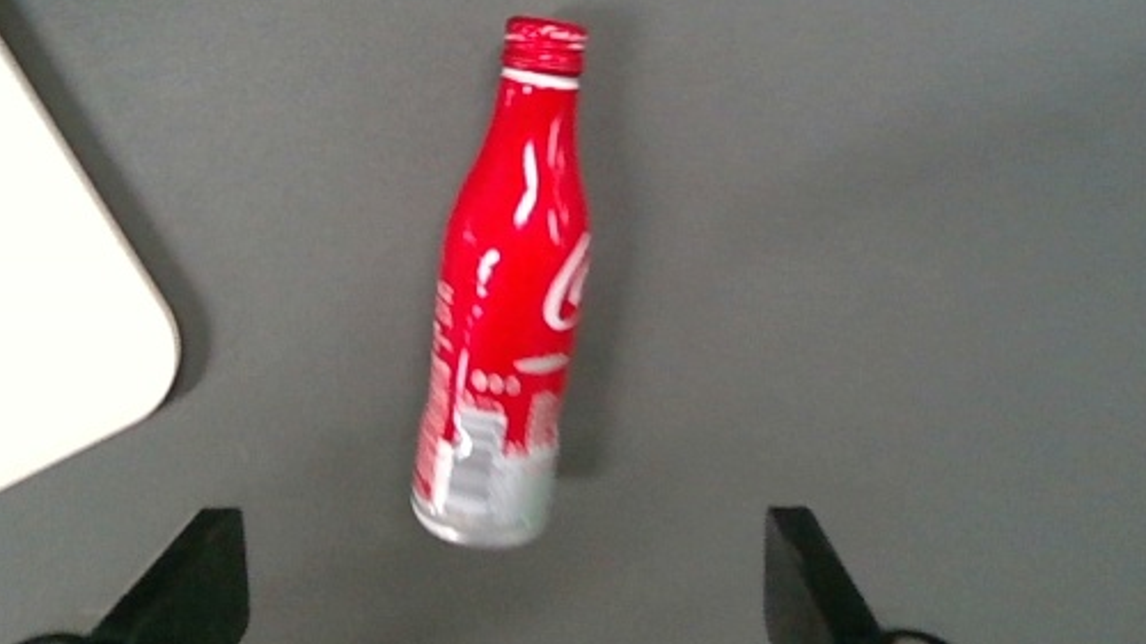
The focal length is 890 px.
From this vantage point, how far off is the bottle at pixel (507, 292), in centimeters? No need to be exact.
Approximately 29cm.
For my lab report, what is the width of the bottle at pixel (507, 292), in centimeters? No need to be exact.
I'd estimate 5cm.
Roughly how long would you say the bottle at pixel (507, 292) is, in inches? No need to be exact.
That's around 7in.
